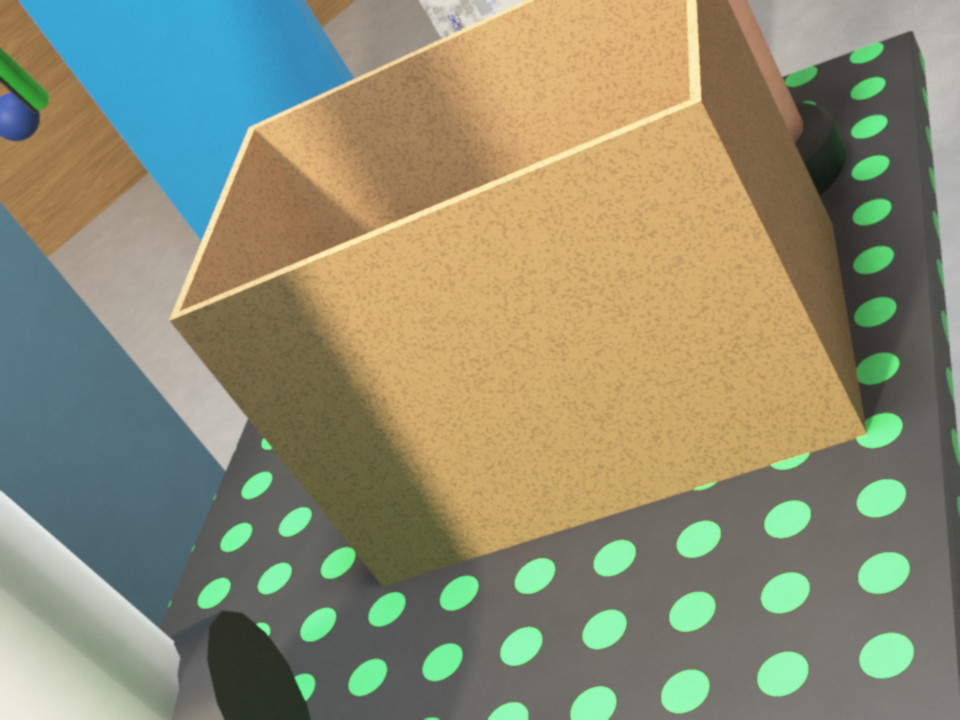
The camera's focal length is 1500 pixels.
Tell me how far into the scene the ball at column 16, row 119 sits, measured from the camera. Use centimeters.
87.9 cm

Where along the depth axis is the spot at pixel column 303, row 677, counting from the camera in centimeters?
87.3 cm

how far is it the spot at pixel column 509, row 0 to the ball at column 16, row 119
Use centimeters.
179.3 cm

